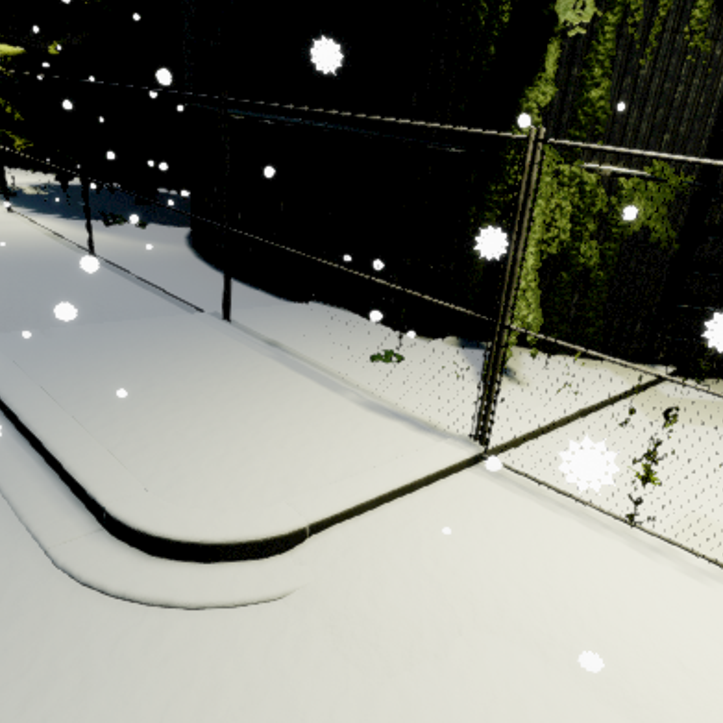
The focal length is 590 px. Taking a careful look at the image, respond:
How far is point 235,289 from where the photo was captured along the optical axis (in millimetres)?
11725

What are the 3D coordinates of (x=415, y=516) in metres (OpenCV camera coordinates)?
(0.47, 1.36, 4.96)

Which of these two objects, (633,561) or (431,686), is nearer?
(431,686)

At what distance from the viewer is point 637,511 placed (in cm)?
526

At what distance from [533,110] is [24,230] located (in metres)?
11.7

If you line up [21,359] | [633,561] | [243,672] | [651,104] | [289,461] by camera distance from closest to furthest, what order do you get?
[243,672] < [633,561] < [289,461] < [21,359] < [651,104]

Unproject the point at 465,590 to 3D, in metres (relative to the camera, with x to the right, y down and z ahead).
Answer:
(0.77, 1.71, 4.15)

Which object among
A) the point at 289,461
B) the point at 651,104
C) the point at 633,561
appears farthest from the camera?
the point at 651,104

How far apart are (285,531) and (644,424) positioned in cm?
517

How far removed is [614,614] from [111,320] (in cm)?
805

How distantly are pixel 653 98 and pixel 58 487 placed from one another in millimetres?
8442

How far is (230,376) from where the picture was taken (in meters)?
7.26

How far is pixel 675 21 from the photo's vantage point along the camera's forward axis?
7765mm

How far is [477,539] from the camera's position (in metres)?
4.69

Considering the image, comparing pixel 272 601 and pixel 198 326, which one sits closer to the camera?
pixel 272 601

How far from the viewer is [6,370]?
675cm

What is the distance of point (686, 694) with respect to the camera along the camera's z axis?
10.8ft

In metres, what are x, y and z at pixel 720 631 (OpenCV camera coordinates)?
(2.59, 1.96, 3.77)

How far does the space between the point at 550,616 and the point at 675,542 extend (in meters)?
1.59

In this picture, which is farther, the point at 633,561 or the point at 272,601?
the point at 633,561

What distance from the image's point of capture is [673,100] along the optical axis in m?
8.04

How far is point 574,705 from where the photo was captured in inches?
130

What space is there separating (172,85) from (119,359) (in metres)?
13.3
